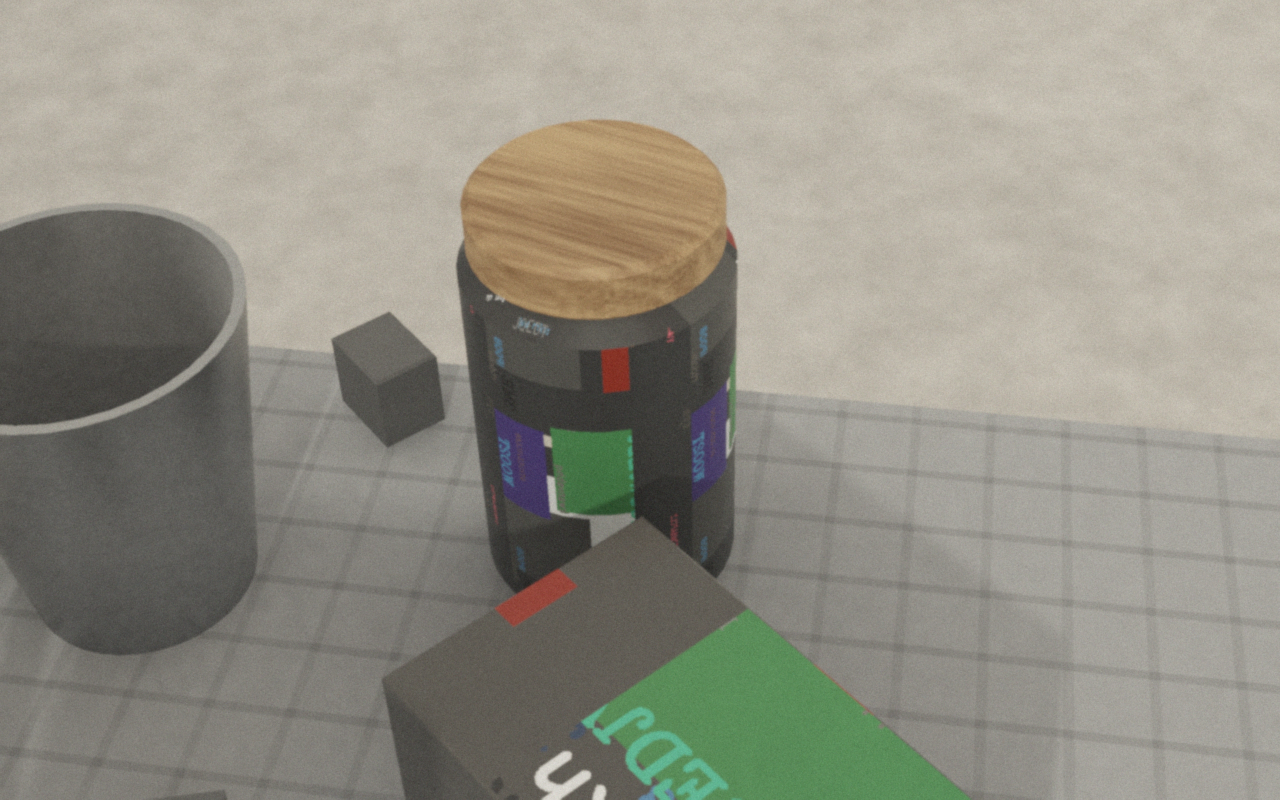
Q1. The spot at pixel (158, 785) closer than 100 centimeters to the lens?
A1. Yes.

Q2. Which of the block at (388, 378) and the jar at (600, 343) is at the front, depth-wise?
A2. The jar.

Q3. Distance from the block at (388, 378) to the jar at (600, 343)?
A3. 12.6 centimeters.

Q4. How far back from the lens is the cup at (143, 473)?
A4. 42.7 centimeters.

